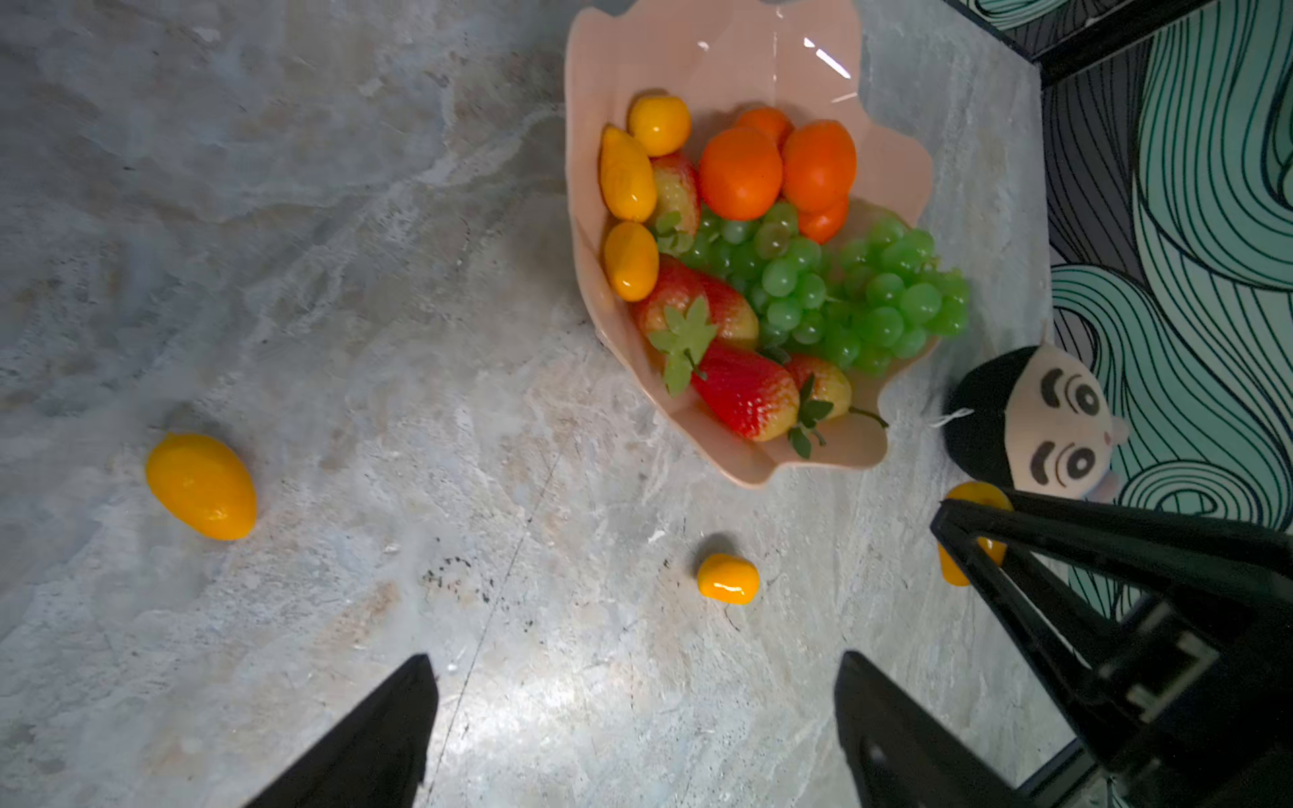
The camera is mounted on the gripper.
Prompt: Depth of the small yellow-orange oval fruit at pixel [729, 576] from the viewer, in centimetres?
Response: Depth: 25.7 cm.

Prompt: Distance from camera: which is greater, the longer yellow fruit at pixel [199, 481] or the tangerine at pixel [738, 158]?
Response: The tangerine is more distant.

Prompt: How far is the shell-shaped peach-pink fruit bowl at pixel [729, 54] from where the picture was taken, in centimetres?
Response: Estimated at 24.7 cm.

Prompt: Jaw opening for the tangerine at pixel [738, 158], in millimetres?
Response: Close to 41 mm.

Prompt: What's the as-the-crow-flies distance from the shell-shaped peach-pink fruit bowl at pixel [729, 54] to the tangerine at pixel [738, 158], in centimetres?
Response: It comes to 7.0 cm.

